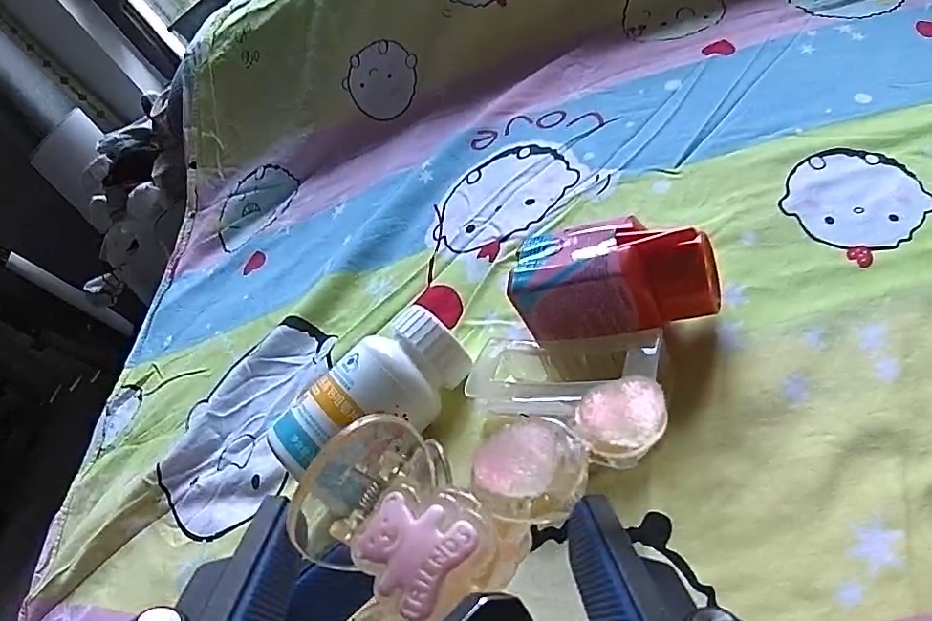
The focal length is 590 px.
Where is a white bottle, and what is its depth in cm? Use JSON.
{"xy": [398, 372], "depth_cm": 25.8}
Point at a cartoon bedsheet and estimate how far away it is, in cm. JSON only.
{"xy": [748, 6], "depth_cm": 35.9}
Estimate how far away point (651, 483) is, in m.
0.203
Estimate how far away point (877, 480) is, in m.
0.153
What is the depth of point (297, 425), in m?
0.257
